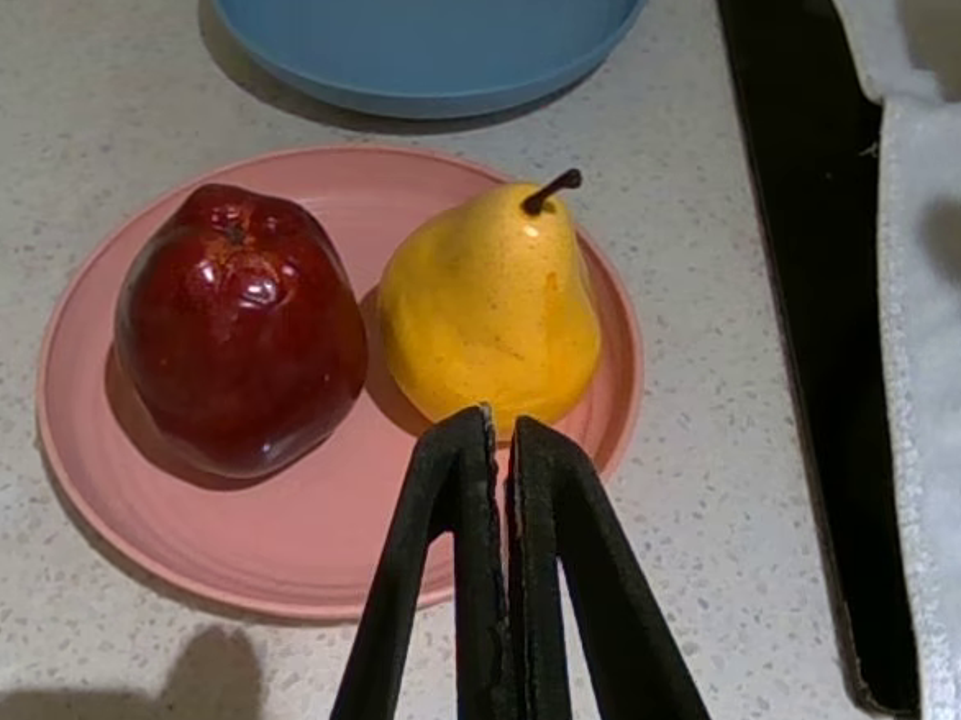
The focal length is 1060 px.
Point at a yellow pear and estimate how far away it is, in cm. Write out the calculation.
Location: (486, 282)
Edges: (380, 324), (590, 297)
Size in the image = sqrt((590 - 380)^2 + (324 - 297)^2) = 212 px
Physical size ≈ 5.8 cm
Depth = focal length * physical size / size in the image = 1060 * 5.8 / 212 = 29.0 cm
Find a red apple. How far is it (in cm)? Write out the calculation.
Location: (238, 307)
Edges: (175, 213), (308, 451)
Size in the image = sqrt((308 - 175)^2 + (451 - 213)^2) = 273 px
Physical size ≈ 7.2 cm
Depth = focal length * physical size / size in the image = 1060 * 7.2 / 273 = 28.0 cm
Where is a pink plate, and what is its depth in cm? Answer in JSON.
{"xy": [268, 545], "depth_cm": 30.1}
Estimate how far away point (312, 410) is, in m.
0.28
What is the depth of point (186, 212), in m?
0.27
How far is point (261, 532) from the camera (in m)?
0.30
